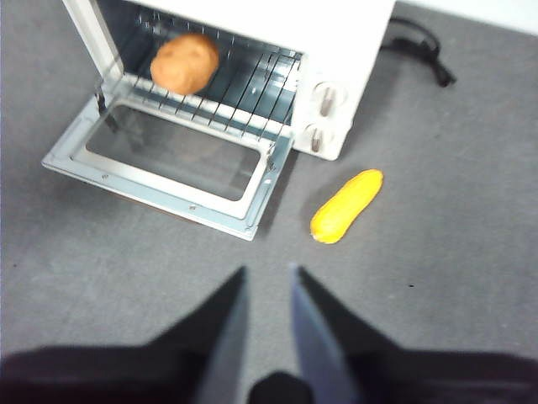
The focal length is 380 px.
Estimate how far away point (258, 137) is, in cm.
52.8
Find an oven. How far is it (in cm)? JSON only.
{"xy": [336, 59], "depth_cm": 37.6}
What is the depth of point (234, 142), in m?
0.544
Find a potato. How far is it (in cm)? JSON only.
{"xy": [185, 63], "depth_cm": 45.6}
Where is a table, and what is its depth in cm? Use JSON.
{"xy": [471, 210], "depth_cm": 54.2}
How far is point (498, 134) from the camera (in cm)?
60.2
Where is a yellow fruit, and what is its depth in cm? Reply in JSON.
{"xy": [346, 205], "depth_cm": 49.1}
